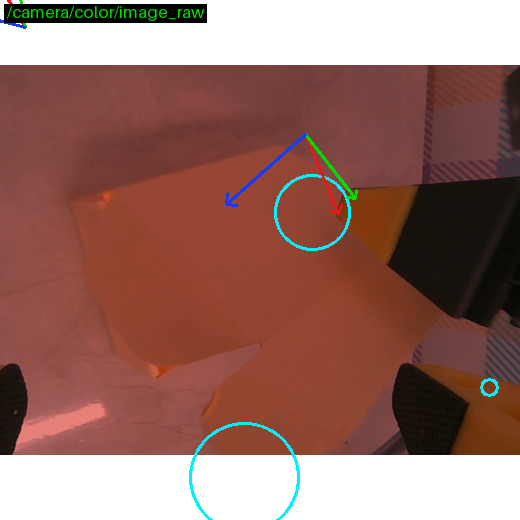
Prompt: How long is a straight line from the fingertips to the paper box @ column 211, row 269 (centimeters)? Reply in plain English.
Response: About 7.6 centimeters from the paper box @ column 211, row 269.

